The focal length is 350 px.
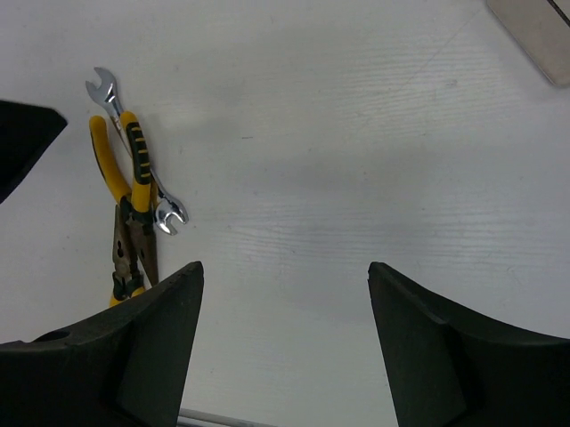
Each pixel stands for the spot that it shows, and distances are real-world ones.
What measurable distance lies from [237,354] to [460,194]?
0.239 m

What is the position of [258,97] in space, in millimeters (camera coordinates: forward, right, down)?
(268, -23, -91)

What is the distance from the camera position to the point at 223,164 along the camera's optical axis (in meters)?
0.289

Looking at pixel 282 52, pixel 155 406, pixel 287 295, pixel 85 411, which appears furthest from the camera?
pixel 287 295

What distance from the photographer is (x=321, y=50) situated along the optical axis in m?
0.247

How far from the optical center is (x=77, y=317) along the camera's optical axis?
15.11 inches

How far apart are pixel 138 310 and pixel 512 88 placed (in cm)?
24.3

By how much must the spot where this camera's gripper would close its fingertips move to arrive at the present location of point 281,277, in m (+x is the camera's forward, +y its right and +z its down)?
(0.148, -0.004, 0.028)

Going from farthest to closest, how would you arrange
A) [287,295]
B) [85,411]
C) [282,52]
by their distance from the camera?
[287,295] → [282,52] → [85,411]

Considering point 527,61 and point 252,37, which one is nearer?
point 527,61

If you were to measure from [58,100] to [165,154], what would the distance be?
12.3 cm

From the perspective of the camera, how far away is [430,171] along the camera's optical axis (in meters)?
0.243

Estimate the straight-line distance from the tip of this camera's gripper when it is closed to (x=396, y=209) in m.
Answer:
0.137

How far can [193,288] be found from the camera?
0.135m

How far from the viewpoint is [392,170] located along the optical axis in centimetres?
25.0

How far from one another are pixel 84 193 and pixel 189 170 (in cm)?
12.3

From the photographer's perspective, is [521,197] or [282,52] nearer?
[521,197]

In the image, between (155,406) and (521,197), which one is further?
(521,197)

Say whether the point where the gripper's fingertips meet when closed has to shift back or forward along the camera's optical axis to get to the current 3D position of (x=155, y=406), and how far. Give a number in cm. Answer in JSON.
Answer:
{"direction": "back", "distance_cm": 5.3}

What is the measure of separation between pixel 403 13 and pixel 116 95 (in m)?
0.240

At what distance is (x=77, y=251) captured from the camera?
14.19 inches

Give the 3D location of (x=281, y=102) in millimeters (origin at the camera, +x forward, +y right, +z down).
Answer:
(263, -6, -85)

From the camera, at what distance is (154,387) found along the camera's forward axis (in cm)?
9.5

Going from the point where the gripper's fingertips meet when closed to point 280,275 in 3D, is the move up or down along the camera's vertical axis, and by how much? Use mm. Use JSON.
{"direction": "down", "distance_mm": 27}

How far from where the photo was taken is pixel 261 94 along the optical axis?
0.267 meters

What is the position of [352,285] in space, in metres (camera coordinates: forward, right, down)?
(0.279, 0.050, 0.055)

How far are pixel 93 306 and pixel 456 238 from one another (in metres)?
0.359
